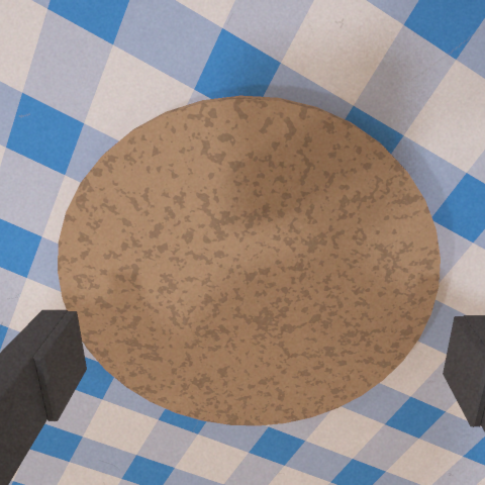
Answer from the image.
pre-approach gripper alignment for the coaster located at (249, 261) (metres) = left 0.004, up 0.003
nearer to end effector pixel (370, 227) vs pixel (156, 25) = pixel (370, 227)
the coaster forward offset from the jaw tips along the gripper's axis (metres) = 0.030
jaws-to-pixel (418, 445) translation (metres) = right 0.051, down 0.070, forward 0.041
